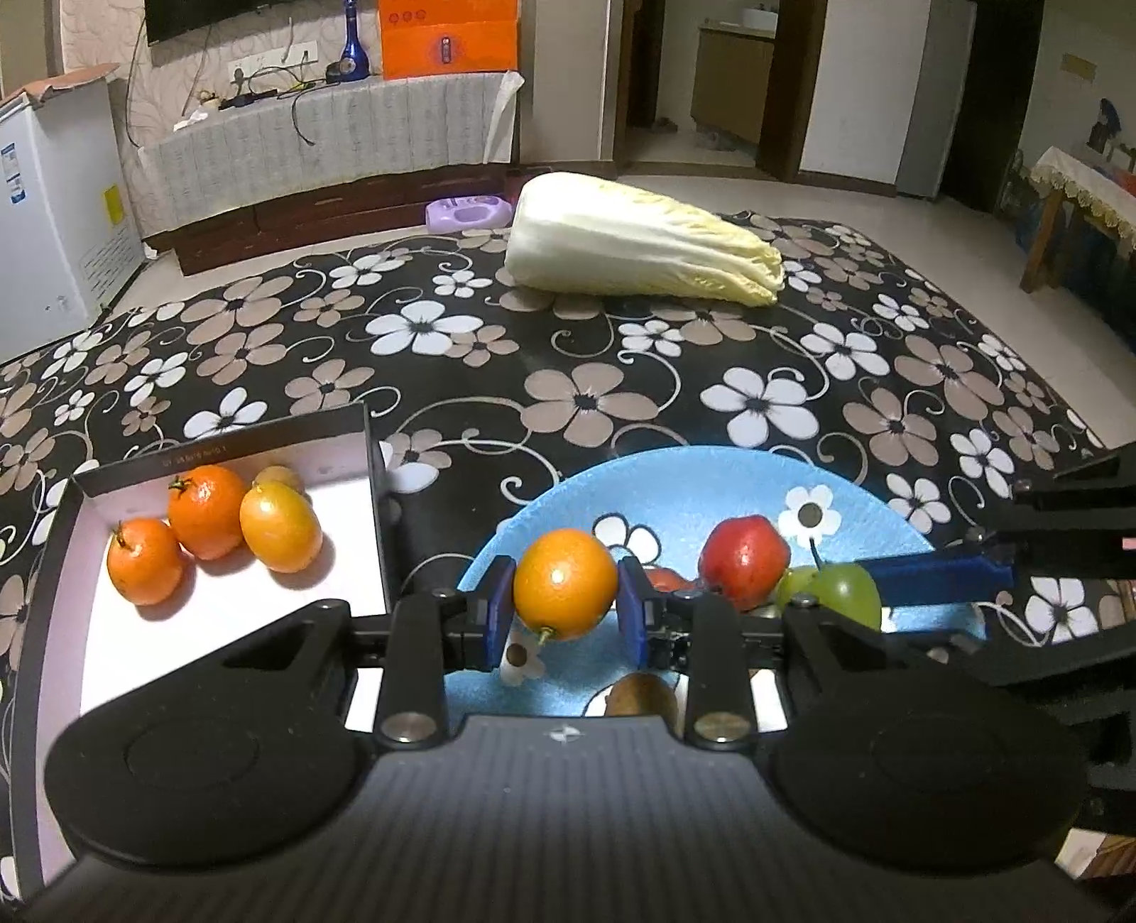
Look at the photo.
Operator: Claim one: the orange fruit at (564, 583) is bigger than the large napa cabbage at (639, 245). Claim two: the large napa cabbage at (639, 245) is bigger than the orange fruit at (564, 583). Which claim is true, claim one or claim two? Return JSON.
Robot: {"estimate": "claim two"}
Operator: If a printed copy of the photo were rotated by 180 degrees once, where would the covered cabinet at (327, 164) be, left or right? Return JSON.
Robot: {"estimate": "right"}
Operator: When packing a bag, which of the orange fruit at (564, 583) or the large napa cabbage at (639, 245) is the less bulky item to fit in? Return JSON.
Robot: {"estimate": "the orange fruit"}
